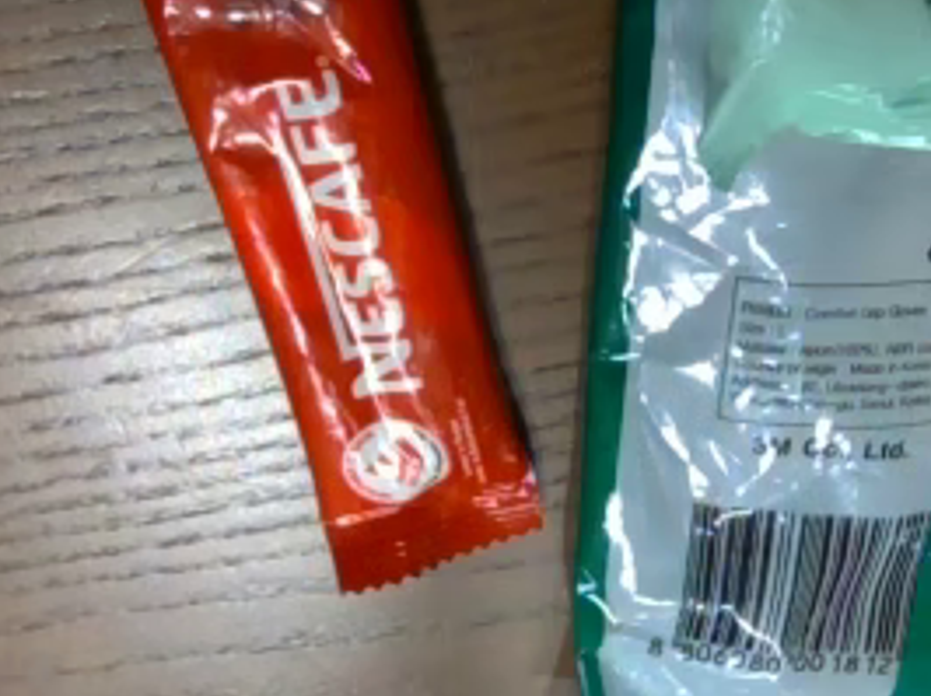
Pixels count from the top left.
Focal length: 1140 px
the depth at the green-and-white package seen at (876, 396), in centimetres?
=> 16.1 cm
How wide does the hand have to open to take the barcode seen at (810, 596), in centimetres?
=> 3.6 cm
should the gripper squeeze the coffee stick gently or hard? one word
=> Gently
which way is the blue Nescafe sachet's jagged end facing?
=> The Nescafe sachet is red, not blue, and its jagged end faces the bottom of the photo.
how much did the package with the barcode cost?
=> Can't tell from the photo.
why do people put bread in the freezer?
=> Freezing slows mold and staling, so the bread keeps for longer.
